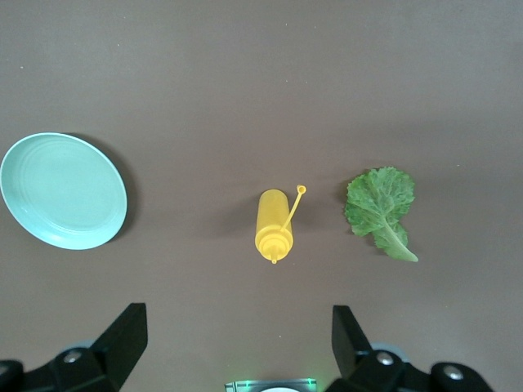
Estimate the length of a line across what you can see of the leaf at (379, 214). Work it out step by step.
Physical span ~ 9.5 cm
Edges: (347, 216), (405, 213)
Span in pixels = sqrt((405 - 347)**2 + (216 - 213)**2) = 58 px
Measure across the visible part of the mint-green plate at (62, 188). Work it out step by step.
Physical span ~ 20.0 cm
Edges: (16, 143), (111, 238)
Span in pixels = sqrt((111 - 16)**2 + (238 - 143)**2) = 134 px
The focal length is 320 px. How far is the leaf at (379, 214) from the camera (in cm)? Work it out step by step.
Distance = focal length * physical span / span in pixels = 320 * 9.5 / 58 = 52.4 cm
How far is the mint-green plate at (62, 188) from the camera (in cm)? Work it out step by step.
Distance = focal length * physical span / span in pixels = 320 * 20.0 / 134 = 47.8 cm
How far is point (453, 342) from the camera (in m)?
0.628
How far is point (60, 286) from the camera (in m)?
0.593
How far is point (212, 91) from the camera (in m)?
0.464
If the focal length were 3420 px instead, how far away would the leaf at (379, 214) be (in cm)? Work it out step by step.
Distance = focal length * physical span / span in pixels = 3420 * 9.5 / 58 = 560.2 cm
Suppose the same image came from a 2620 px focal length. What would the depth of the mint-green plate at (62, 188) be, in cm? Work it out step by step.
Distance = focal length * physical span / span in pixels = 2620 * 20.0 / 134 = 391.0 cm
